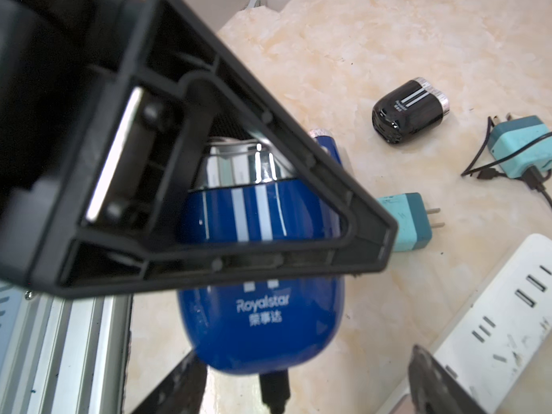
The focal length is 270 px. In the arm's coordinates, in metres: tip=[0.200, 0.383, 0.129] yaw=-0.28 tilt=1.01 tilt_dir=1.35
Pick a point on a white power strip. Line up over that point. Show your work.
White power strip: pixel (492, 344)
Where the gripper would land: (320, 377)
Gap right in the image ≈ 0.112 m
Gap up in the image ≈ 0.018 m
Image right, in the arm's axes = (cos(yaw), sin(yaw)) = (cos(-0.28), sin(-0.28)) = (0.961, -0.276)
Image up, in the arm's axes = (-sin(yaw), cos(yaw)) = (0.276, 0.961)
Move = gap right × image right + gap up × image up = 0.112 × (0.961, -0.276) + 0.018 × (0.276, 0.961) = (0.113, -0.014) m
New position = tip + move = (0.200, 0.383) + (0.113, -0.014) = (0.313, 0.369) m
Length of the move = √(0.113² + (-0.014)²) = 0.114 m
Lined up already (within 0.02 m)? 0.114 ≥ 0.02, so no
